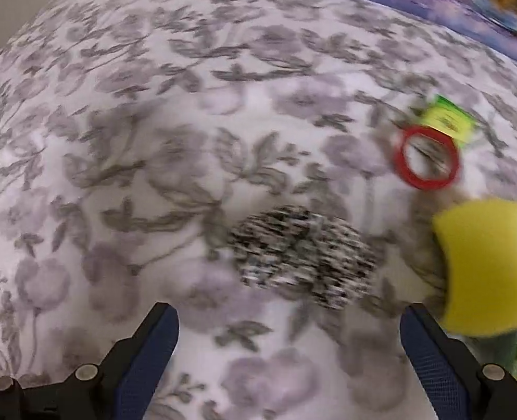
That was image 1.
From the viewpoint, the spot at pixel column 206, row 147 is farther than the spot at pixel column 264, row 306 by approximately 55 mm.
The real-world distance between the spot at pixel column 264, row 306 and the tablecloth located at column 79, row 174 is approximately 204 mm.
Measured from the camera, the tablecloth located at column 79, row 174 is 265 mm away.
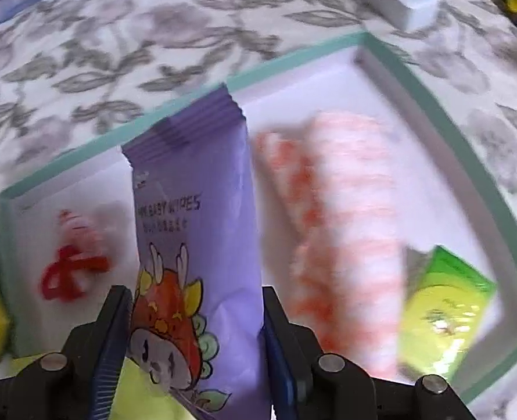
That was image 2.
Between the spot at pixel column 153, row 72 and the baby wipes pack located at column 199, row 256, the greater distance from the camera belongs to the spot at pixel column 153, row 72.
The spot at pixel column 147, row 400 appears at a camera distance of 168 mm.
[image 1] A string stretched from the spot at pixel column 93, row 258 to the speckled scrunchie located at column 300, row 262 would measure 163 mm.
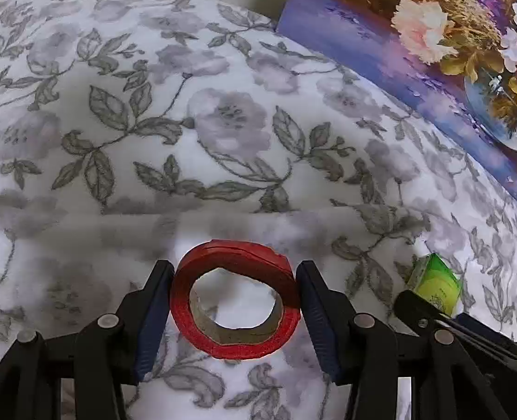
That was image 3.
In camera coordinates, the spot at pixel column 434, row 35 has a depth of 228 mm.
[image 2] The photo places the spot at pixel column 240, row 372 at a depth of 83 mm.
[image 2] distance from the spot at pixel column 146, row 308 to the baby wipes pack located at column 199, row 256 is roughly 32 mm
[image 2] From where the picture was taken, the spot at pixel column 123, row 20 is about 294 mm away.
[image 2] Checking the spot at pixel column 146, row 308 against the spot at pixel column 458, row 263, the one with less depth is the spot at pixel column 146, row 308.
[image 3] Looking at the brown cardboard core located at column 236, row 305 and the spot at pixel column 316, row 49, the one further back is the spot at pixel column 316, row 49.
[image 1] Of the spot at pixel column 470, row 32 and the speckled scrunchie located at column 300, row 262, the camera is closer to the speckled scrunchie located at column 300, row 262.
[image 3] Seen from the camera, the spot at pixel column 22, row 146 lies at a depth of 154 mm.
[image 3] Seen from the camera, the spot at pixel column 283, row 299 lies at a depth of 110 mm.
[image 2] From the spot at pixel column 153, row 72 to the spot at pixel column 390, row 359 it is 259 mm.
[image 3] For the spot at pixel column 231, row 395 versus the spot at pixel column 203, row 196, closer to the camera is the spot at pixel column 231, row 395.
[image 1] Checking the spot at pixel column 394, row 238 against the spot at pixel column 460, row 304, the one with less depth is the spot at pixel column 460, row 304.
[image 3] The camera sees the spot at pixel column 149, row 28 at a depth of 238 mm.
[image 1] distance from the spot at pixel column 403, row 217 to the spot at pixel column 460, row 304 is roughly 87 mm
